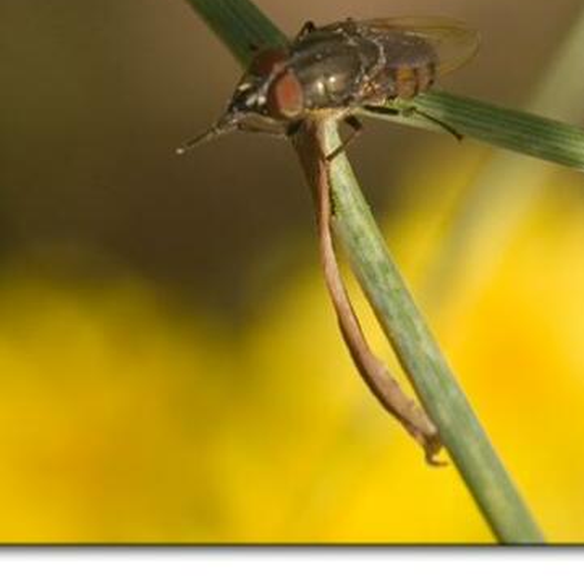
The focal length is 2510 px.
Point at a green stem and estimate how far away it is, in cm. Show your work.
Location: (426, 359)
Opposite edges: (325, 126), (520, 541)
Span in pixels = sqrt((520 - 325)^2 + (541 - 126)^2) = 459 px
True span: about 1.2 cm
Depth = focal length * true span / span in pixels = 2510 * 1.2 / 459 = 6.6 cm
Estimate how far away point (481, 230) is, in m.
0.08
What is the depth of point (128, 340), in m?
0.08
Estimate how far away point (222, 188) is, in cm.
9.0
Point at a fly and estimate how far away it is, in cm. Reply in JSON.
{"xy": [343, 73], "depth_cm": 6.9}
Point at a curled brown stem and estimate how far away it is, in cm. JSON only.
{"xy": [348, 311], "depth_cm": 6.6}
